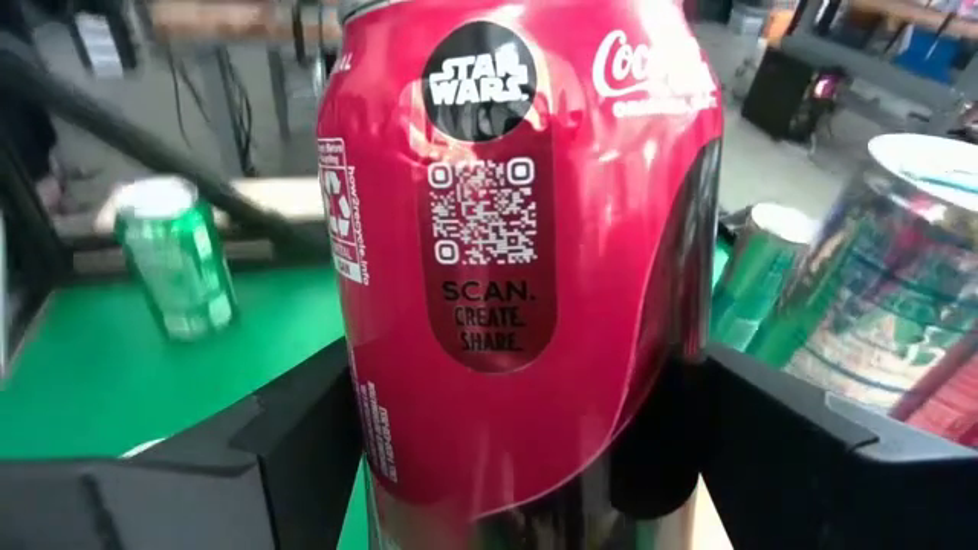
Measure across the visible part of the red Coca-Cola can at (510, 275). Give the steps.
Physical size: about 5.6 cm
Opposite edges: (340, 275), (709, 275)
Size in pixels = 709 - 340 = 369 px
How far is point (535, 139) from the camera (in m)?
0.058
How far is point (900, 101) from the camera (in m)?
2.846
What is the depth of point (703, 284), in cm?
7.6
